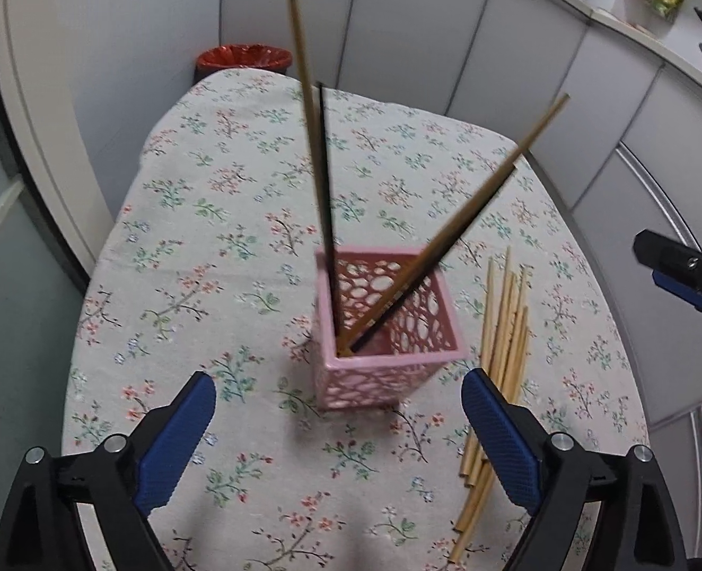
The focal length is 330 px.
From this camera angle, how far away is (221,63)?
715mm

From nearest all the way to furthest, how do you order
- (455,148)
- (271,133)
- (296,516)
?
(296,516), (271,133), (455,148)

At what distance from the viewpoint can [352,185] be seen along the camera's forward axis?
0.38 m

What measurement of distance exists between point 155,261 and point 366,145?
322mm

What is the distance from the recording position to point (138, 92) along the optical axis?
0.44 meters

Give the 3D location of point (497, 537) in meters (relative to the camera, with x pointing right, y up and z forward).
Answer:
(0.121, -0.203, 0.186)

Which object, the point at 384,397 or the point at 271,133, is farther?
the point at 271,133

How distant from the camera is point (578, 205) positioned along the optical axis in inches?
34.70

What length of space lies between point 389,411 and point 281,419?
0.272 feet

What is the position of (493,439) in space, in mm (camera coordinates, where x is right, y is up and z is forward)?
(45, -48, 88)

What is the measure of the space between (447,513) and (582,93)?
1252mm

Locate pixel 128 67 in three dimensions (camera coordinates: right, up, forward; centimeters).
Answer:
(-39.0, 38.9, 38.0)

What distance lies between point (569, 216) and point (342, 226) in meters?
0.99

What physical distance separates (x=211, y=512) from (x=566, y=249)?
519 mm

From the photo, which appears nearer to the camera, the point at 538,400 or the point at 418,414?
the point at 418,414

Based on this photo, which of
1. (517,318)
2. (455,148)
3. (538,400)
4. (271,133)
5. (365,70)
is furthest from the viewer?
(365,70)

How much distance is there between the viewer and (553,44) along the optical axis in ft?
2.43

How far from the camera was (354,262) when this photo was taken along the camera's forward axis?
0.20m

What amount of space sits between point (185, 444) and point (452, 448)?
8.41 inches

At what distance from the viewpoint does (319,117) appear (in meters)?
0.13

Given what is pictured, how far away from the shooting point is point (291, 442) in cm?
21.4

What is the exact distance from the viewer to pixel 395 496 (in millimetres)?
202

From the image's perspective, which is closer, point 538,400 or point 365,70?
point 538,400
